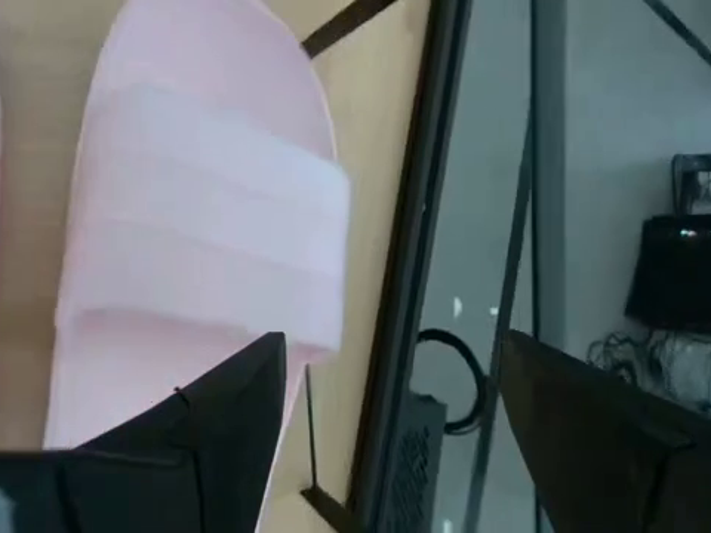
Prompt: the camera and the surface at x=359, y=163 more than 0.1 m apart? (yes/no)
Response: yes

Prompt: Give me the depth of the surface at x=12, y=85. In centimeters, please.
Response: Roughly 19.5 cm from the viewpoint.

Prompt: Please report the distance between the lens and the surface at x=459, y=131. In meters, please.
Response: Its depth is about 1.455 m.

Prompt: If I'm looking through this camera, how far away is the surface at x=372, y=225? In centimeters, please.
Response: Around 29.7 cm.

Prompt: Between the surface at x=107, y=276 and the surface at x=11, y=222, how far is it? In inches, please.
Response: roughly 2.9 in

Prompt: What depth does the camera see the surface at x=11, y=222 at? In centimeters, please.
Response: 18.4 cm, roughly.

